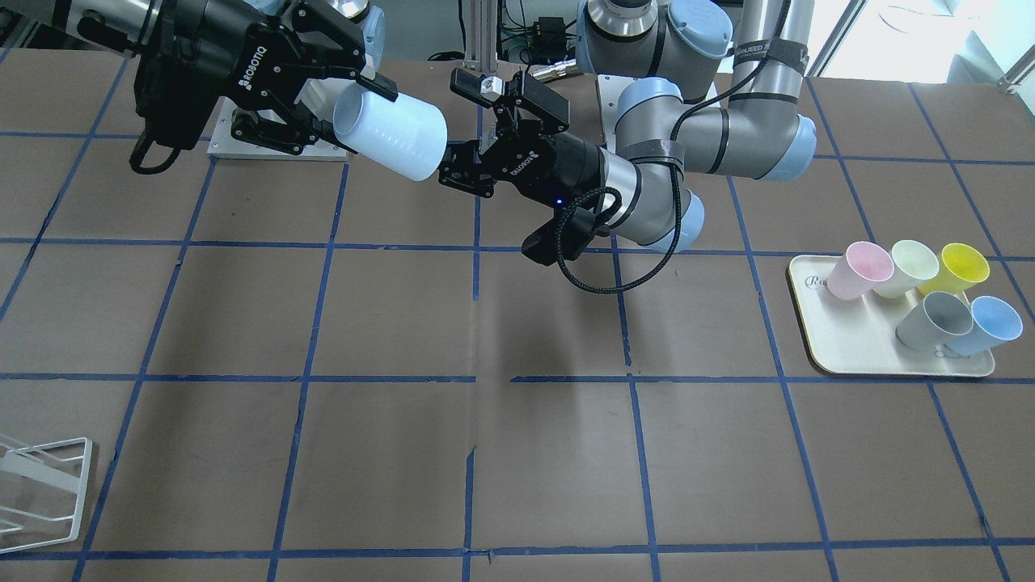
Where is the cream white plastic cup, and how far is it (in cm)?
(914, 263), 93.1 cm
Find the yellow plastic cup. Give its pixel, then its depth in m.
(961, 266), 0.932 m
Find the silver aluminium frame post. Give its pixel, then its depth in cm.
(481, 28), 110.9 cm
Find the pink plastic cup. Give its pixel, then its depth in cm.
(863, 266), 93.5 cm
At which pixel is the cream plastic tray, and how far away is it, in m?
(857, 335), 0.914 m
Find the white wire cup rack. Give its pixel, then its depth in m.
(62, 466), 0.755 m
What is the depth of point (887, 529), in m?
0.769
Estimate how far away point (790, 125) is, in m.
0.625
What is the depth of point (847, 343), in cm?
90.8
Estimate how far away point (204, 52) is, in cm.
35.4
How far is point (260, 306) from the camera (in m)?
0.901
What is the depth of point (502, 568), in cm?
72.1
